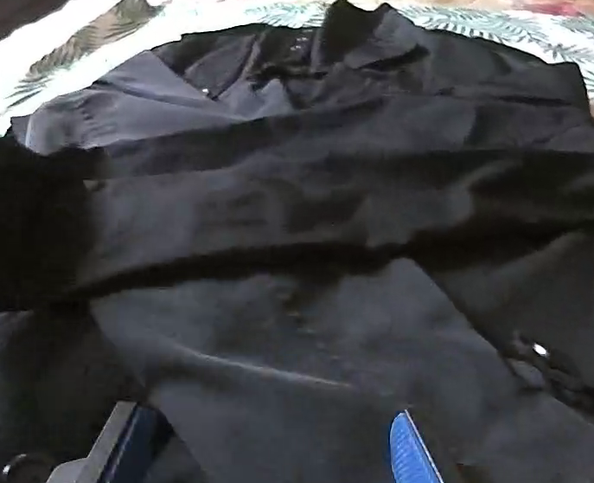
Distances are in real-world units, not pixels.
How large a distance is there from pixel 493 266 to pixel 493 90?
7.76 inches

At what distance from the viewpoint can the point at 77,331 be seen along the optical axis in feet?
0.643

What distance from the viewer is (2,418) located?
166 millimetres

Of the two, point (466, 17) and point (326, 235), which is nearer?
point (326, 235)

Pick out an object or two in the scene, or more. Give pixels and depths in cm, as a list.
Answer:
- large black coat (371, 241): 22.1 cm

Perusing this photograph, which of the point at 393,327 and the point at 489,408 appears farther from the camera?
the point at 393,327

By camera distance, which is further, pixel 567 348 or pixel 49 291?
pixel 49 291

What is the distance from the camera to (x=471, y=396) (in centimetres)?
15.8

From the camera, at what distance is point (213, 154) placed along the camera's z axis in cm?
29.3

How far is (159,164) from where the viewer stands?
11.13 inches

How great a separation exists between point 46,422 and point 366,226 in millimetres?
149

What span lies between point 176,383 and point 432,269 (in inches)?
4.53

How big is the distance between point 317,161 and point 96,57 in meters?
0.463

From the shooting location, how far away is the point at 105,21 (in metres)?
0.666

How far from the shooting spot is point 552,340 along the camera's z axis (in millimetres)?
187

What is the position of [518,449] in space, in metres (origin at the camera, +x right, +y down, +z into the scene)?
(0.065, 0.059, 0.137)

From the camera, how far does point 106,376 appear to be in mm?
180

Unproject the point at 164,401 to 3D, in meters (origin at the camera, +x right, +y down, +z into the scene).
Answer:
(-0.044, 0.053, 0.167)
